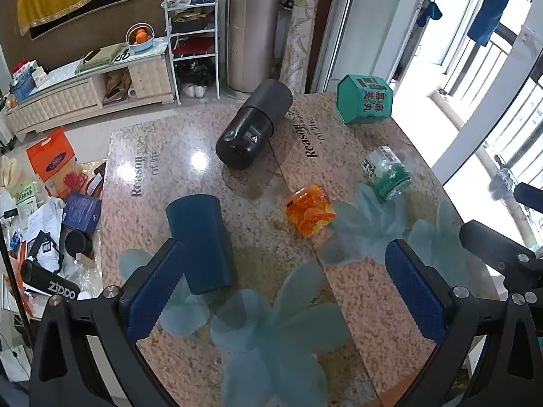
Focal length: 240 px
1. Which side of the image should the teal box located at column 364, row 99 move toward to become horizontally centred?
left
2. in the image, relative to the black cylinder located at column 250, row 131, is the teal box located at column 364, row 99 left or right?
right
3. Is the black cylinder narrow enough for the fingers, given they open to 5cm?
no
